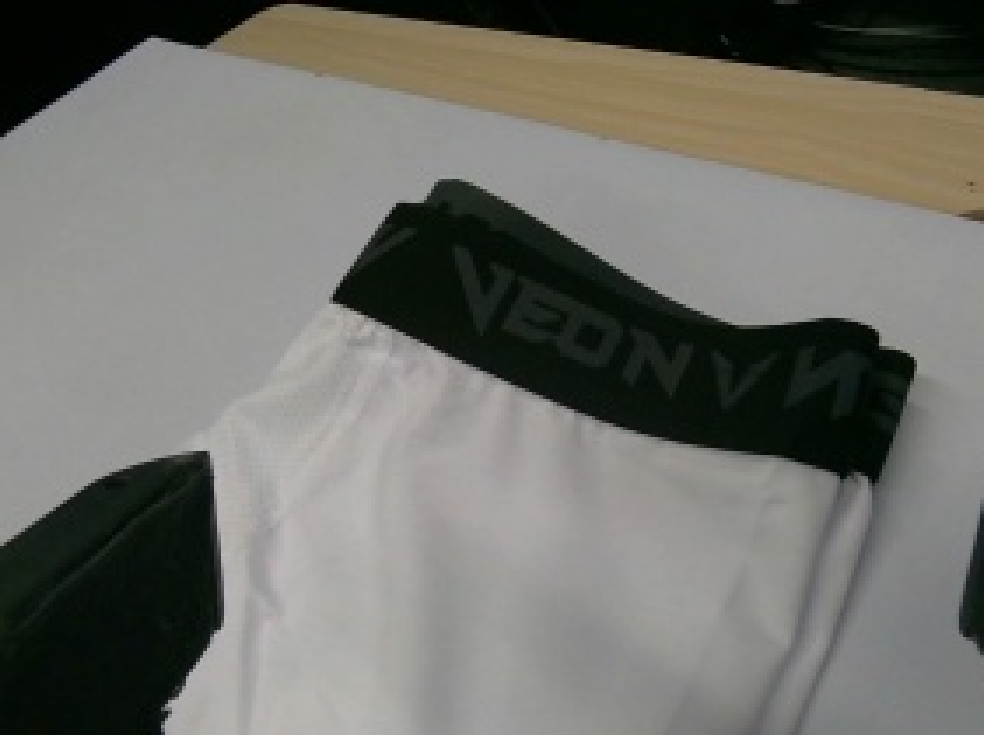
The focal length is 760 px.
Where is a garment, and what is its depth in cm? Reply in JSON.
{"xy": [548, 470], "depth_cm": 20.2}
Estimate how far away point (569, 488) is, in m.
0.199
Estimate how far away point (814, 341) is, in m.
0.176
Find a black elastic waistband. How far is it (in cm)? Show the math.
Pixel: (470, 278)
Endpoints: (370, 246), (895, 429)
Span in the image = √((895 - 370)² + (429 - 246)²) = 556 px
True span ≈ 14.6 cm
Distance from the camera = focal length · true span / span in the image = 760 · 14.6 / 556 = 20.0 cm
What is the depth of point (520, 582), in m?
0.188
